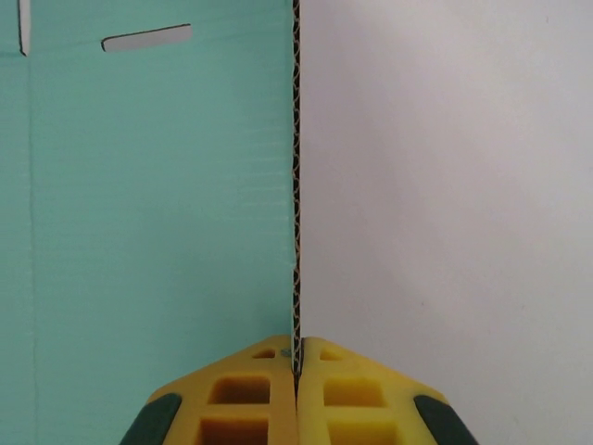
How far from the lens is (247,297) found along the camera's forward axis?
4.92 inches

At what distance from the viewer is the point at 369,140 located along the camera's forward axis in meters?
0.213

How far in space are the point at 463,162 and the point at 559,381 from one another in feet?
0.453

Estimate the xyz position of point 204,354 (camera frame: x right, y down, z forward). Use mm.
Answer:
(-32, 45, 124)

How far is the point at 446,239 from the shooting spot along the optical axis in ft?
0.688

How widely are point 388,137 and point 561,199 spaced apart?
0.129 m

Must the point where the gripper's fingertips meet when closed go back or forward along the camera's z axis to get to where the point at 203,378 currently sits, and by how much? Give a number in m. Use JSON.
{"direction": "back", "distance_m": 0.023}

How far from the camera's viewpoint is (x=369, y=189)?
0.205 m

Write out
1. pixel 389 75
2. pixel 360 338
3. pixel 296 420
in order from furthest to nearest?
1. pixel 389 75
2. pixel 360 338
3. pixel 296 420

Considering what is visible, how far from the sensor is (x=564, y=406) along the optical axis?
20.2 centimetres

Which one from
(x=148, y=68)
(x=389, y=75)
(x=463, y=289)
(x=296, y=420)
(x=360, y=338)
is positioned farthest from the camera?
(x=389, y=75)

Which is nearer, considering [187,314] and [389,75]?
[187,314]

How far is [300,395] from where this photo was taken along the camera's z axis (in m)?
0.065

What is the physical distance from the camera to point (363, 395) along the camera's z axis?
0.073 m

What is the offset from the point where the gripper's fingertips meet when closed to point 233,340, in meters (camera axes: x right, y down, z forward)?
(-0.023, 0.005, 0.029)

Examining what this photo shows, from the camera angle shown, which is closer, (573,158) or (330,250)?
(330,250)

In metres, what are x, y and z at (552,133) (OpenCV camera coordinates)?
(0.179, -0.062, 0.253)

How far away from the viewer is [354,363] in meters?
0.076

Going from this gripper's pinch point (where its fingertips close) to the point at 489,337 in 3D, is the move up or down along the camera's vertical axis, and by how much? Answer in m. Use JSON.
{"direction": "down", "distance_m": 0.029}

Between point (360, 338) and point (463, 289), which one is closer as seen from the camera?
point (360, 338)

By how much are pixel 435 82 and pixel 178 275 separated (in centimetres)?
20.5

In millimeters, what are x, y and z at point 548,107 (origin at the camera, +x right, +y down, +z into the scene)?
(180, -83, 259)

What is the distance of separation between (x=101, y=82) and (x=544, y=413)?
28.3 centimetres

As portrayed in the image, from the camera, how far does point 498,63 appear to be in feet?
0.844

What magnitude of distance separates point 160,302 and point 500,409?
18.5cm

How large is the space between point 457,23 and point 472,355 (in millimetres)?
224

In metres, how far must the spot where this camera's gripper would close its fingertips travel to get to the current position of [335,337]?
0.091
